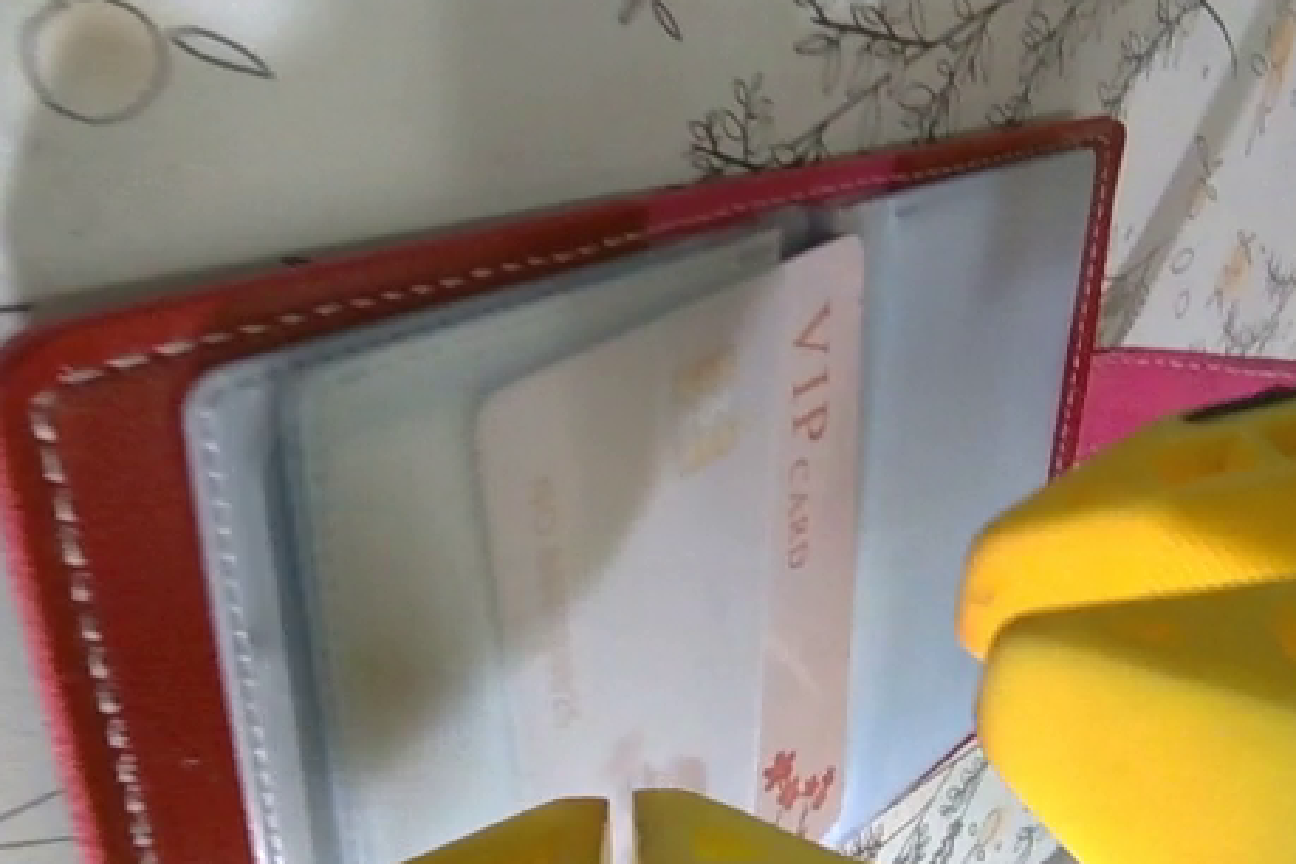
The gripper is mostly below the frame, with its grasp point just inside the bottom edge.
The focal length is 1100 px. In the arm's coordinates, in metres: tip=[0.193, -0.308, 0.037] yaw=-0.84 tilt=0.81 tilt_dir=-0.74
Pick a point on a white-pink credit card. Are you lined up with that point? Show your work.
White-pink credit card: pixel (650, 532)
Going straight down, the gripper lands at: (499, 765)
Error right in the image ≈ 0.020 m
Error up in the image ≈ 0.017 m
Image right, in the arm's axes = (cos(yaw), sin(yaw)) = (cos(-0.84), sin(-0.84)) = (0.667, -0.745)
Image up, in the arm's axes = (-sin(yaw), cos(yaw)) = (0.745, 0.667)
Move = error right × image right + error up × image up = 0.020 × (0.667, -0.745) + 0.017 × (0.745, 0.667) = (0.026, -0.004) m
Goal = tip + move = (0.193, -0.308) + (0.026, -0.004) = (0.219, -0.312) m
Length of the move = √(0.026² + (-0.004)²) = 0.026 m
Lined up (within 0.02 m)? 0.026 ≥ 0.02, so no
